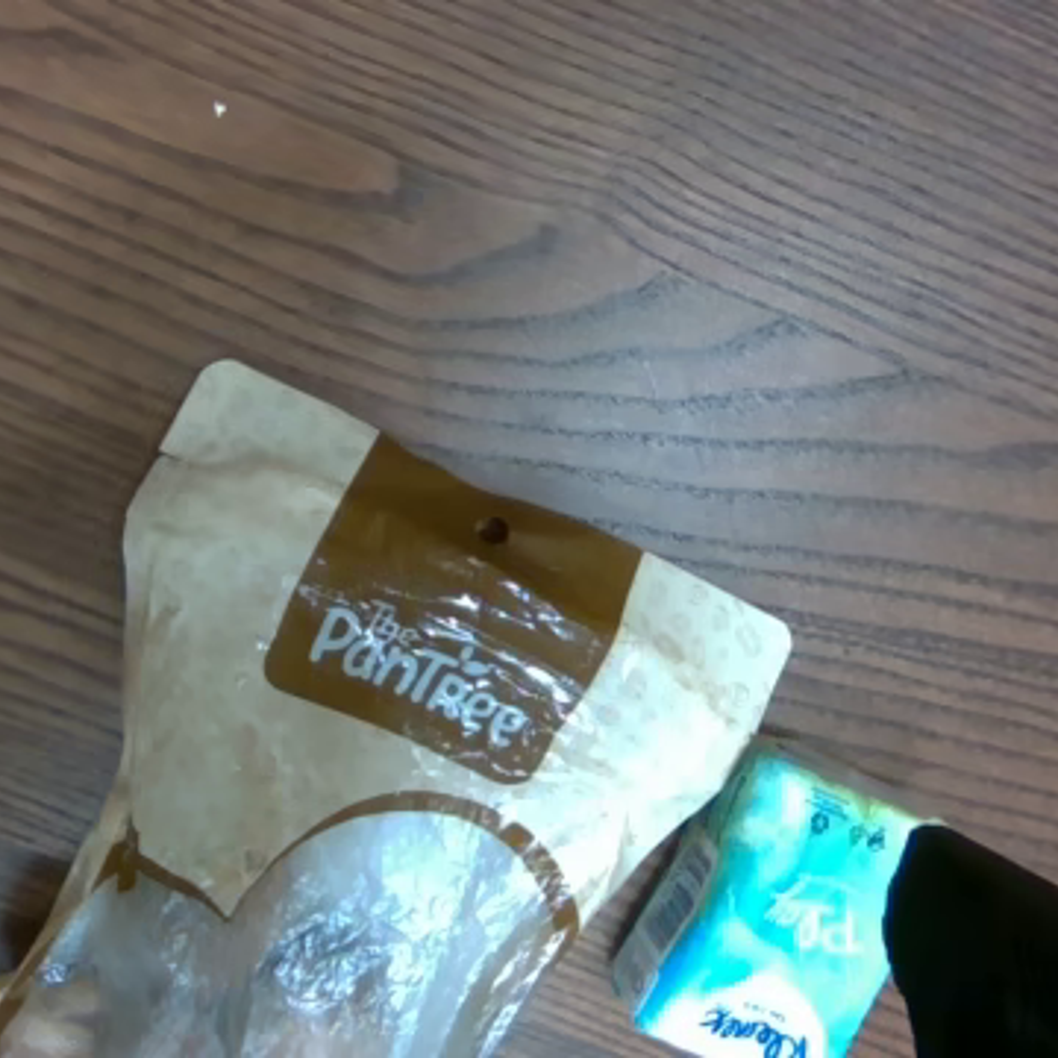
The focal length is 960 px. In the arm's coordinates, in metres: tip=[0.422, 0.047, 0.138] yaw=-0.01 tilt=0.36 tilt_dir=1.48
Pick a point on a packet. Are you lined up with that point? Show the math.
Packet: pixel (445, 692)
Where the gripper would land: (406, 629)
Error right in the image ≈ 0.008 m
Error up in the image ≈ -0.015 m
Image right, in the arm's axes = (cos(yaw), sin(yaw)) = (cos(-0.01), sin(-0.01)) = (1.000, -0.010)
Image up, in the arm's axes = (-sin(yaw), cos(yaw)) = (0.010, 1.000)
Move = error right × image right + error up × image up = 0.008 × (1.000, -0.010) + (-0.015) × (0.010, 1.000) = (0.008, -0.015) m
Goal = tip + move = (0.422, 0.047) + (0.008, -0.015) = (0.430, 0.032) m
Distance to move = √(0.008² + (-0.015)²) = 0.017 m
Lined up (within 0.02 m)? 0.017 < 0.02, so yes
